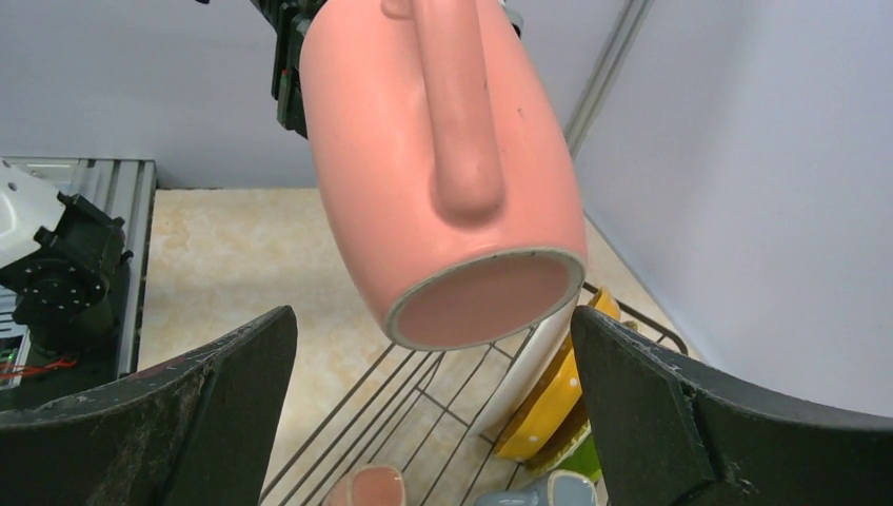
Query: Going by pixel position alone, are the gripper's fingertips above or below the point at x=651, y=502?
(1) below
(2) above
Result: 2
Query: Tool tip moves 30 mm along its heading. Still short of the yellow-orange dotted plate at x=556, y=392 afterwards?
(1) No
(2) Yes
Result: 2
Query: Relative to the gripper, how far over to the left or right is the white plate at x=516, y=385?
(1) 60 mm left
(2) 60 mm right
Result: 2
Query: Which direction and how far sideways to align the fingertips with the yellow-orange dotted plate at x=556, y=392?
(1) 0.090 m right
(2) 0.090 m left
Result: 1
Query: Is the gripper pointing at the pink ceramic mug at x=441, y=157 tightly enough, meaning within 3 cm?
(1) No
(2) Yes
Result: 1
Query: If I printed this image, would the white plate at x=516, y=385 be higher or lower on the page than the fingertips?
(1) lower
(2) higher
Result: 1
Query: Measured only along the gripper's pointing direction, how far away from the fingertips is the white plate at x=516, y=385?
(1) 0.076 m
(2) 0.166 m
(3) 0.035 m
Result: 1
